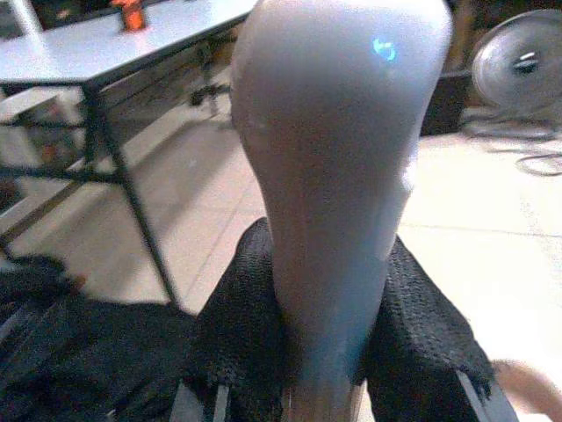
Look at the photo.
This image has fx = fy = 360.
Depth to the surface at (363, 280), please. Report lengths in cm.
About 5.7 centimeters

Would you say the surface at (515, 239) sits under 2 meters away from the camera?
Yes

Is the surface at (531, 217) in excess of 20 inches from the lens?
Yes

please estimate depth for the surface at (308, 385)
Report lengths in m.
About 0.070 meters

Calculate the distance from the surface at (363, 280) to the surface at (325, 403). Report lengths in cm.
About 3.0 centimeters

